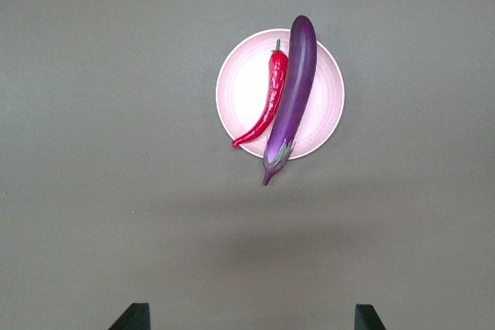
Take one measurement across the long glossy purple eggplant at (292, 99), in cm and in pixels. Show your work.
Physical span ≈ 22.0 cm
Opposite edges: (277, 172), (309, 20)
Apparent span = √((309 - 277)² + (172 - 20)²) = 155 px
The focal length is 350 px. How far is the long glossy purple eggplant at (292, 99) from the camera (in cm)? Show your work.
Distance from the camera = focal length · physical span / apparent span = 350 · 22.0 / 155 = 49.7 cm
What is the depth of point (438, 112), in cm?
55.4
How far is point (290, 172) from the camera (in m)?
0.575
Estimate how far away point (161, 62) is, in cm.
54.6
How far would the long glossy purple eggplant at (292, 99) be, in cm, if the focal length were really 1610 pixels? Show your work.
Distance from the camera = focal length · physical span / apparent span = 1610 · 22.0 / 155 = 228.5 cm
